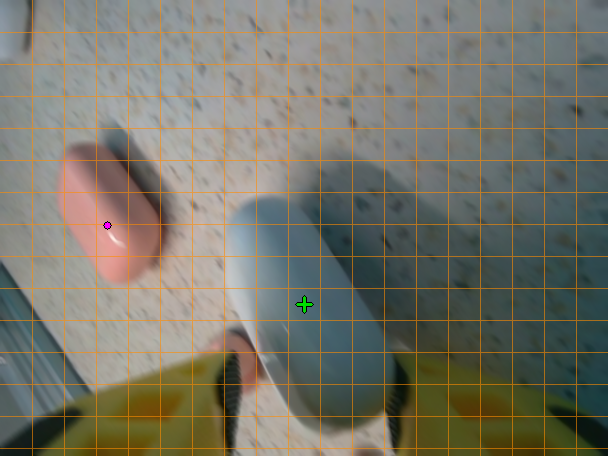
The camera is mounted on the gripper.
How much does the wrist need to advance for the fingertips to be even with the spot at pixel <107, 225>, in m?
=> 0.061 metres.
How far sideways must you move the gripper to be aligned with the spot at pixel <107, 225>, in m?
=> Left: 0.078 metres.
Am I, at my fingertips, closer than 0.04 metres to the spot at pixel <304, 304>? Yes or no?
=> Yes.
